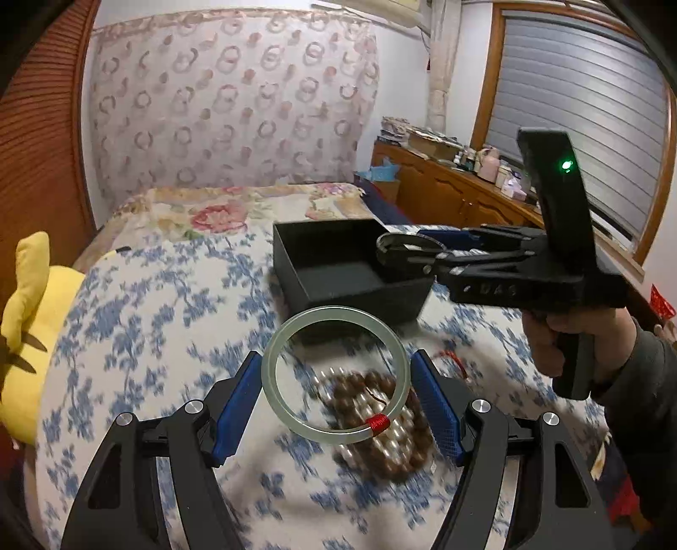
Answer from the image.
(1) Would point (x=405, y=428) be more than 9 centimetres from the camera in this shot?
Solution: Yep.
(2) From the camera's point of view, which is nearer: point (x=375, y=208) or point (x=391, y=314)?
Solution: point (x=391, y=314)
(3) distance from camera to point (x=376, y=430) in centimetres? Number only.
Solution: 10.4
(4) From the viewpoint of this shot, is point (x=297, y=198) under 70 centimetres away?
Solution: Nope.
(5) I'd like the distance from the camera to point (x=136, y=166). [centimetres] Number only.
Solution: 136.2
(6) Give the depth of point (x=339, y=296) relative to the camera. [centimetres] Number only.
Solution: 19.6
